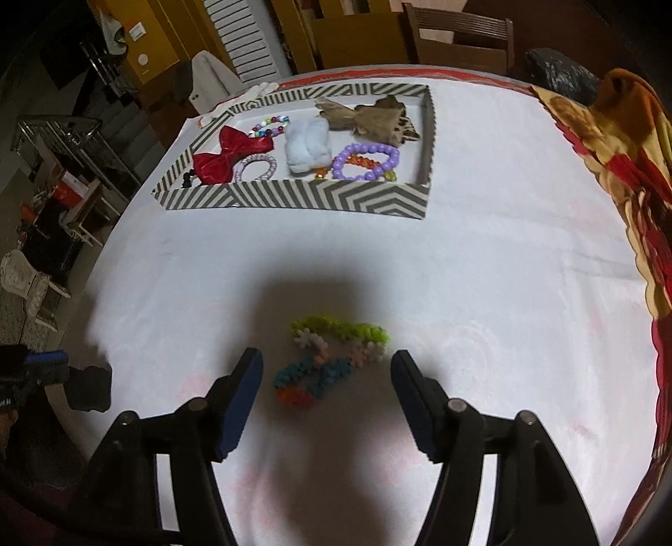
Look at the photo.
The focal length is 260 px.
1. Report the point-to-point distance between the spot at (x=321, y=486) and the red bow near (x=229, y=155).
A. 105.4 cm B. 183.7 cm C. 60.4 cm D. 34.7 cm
D
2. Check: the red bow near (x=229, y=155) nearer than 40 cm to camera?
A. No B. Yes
B
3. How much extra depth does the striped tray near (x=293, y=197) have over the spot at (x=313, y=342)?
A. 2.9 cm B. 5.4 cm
B
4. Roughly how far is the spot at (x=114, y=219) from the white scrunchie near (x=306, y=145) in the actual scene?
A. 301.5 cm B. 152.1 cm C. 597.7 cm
A
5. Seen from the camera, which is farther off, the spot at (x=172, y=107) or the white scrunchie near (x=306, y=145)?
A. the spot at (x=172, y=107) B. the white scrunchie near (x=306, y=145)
A
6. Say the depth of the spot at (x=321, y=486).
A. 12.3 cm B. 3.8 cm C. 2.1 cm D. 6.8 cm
A
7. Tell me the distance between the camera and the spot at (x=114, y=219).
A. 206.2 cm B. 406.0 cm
A
